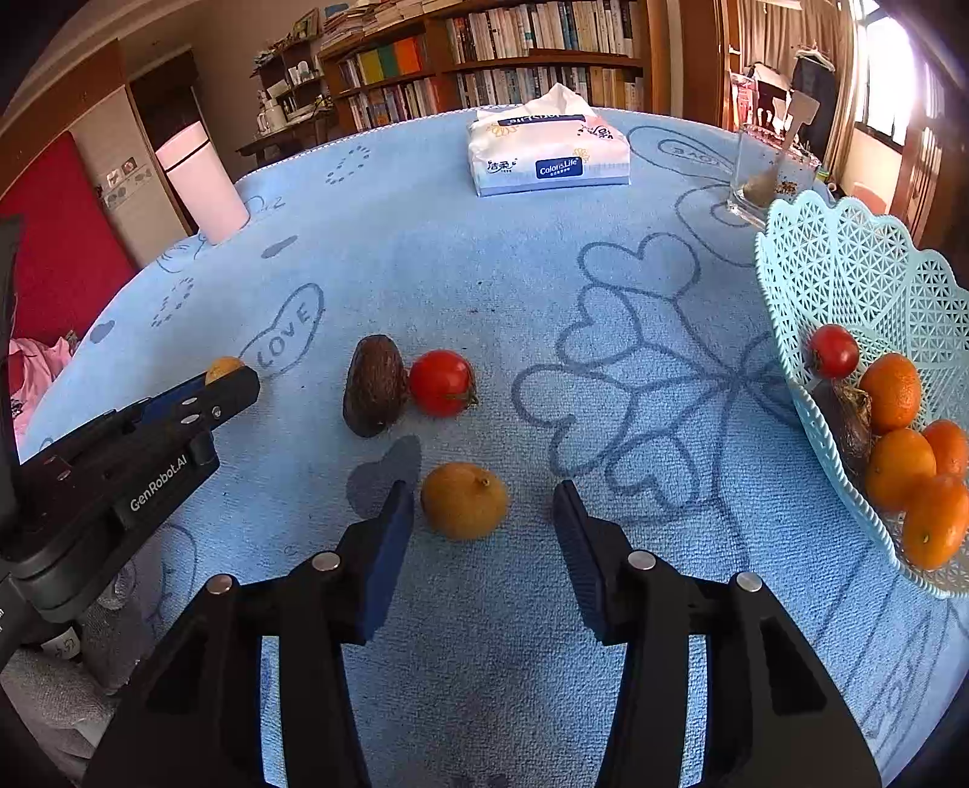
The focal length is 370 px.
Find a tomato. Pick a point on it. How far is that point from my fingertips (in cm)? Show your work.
Where the fingertips would meet: at (482, 499), depth ≈ 12.9 cm
Tomato: at (442, 379), depth ≈ 13.9 cm
Forward = object depth − fingertip depth = 13.9 − 12.9 = 1.0 cm
Right of the fingertips ≈ -1.5 cm
Down from the fingertips ≈ -4.3 cm
Distance = √(forward² + right² + down²) = √(1.0² + (-1.5)² + (-4.3)²) = 4.7 cm
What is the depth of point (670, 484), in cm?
12.0
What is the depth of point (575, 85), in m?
0.866
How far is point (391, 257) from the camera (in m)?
0.226
